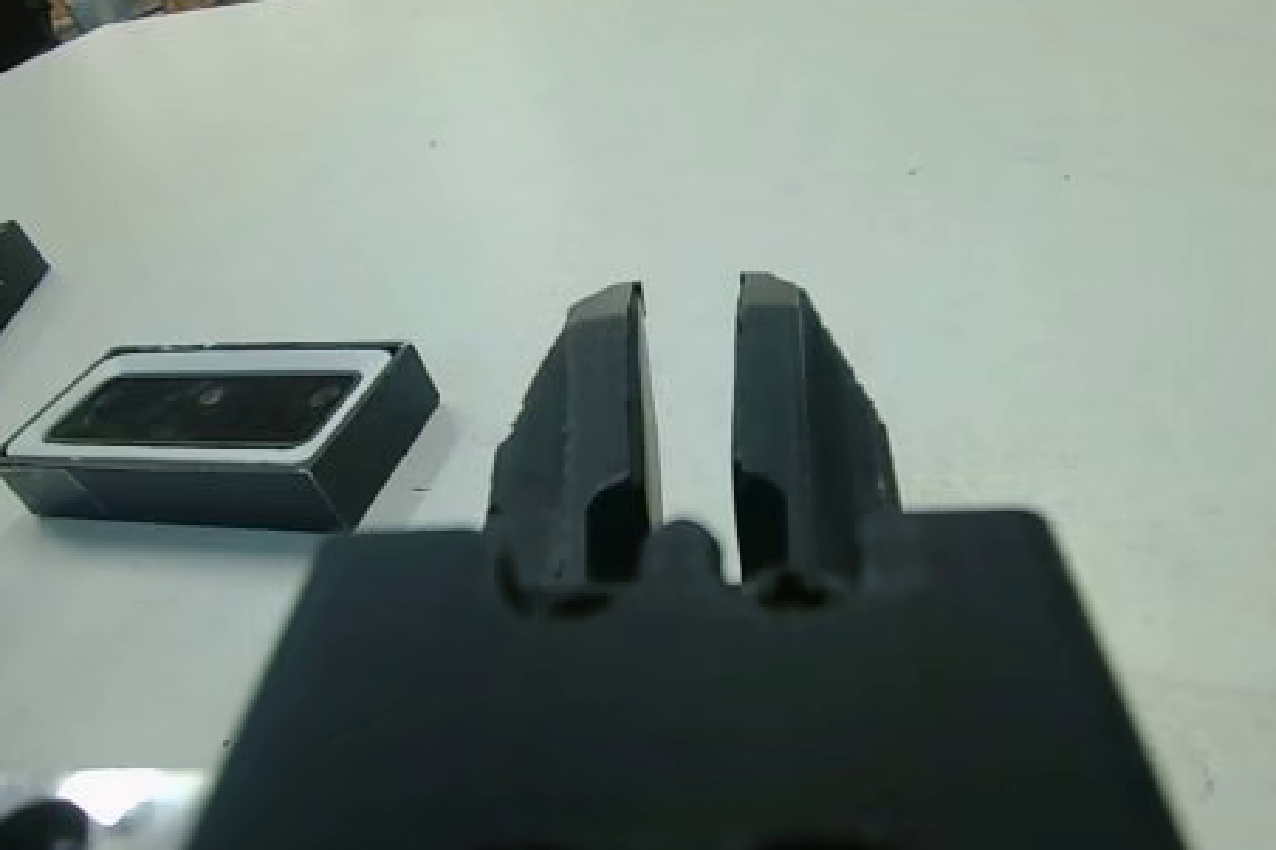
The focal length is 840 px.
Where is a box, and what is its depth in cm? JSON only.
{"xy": [105, 450], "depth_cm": 21.3}
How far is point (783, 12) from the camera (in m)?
0.467
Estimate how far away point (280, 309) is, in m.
0.301
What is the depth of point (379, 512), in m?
0.204
